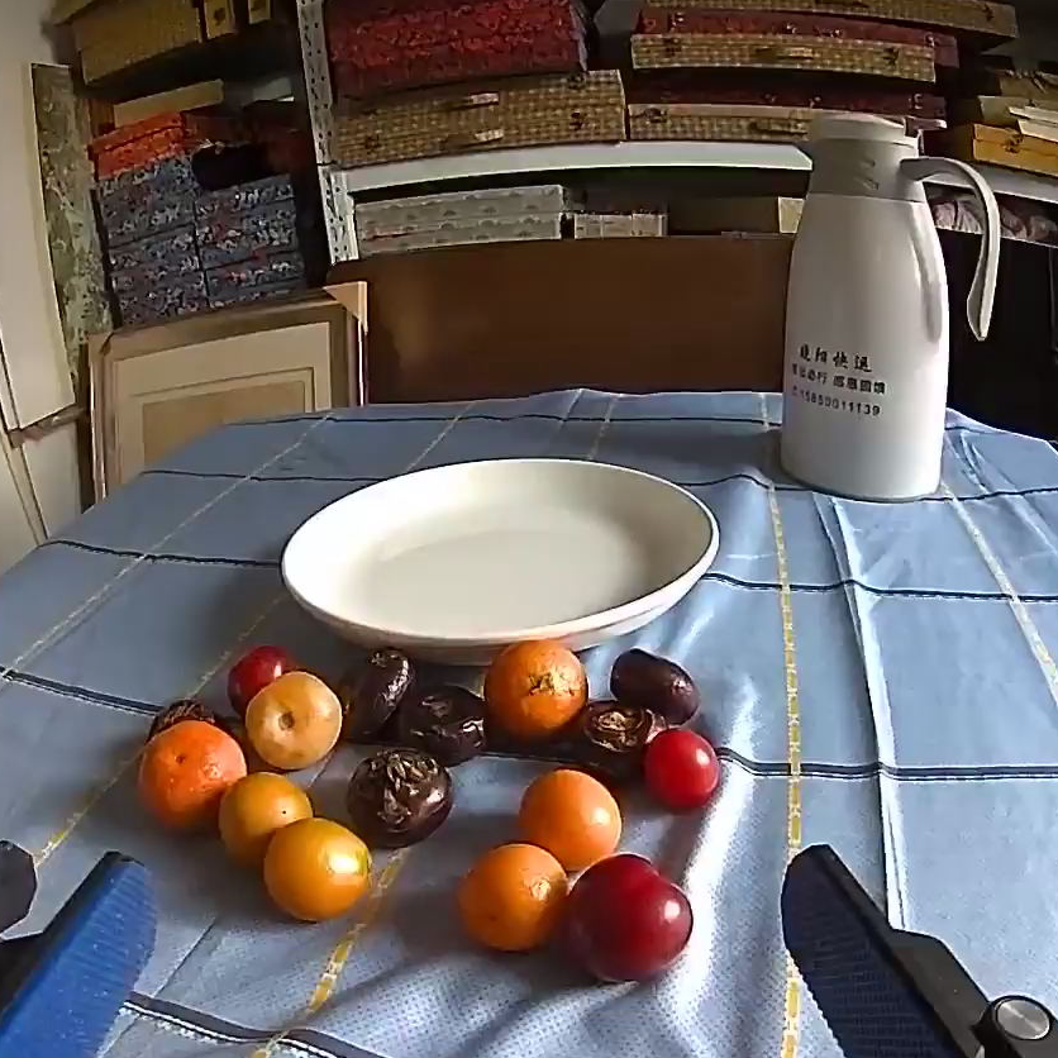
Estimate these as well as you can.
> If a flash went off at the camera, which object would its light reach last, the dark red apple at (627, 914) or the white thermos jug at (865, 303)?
the white thermos jug
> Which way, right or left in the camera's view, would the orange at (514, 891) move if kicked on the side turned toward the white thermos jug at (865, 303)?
left
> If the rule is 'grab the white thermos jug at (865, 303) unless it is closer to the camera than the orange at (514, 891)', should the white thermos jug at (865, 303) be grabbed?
yes
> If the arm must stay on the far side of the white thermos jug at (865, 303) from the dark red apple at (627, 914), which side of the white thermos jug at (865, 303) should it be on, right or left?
right
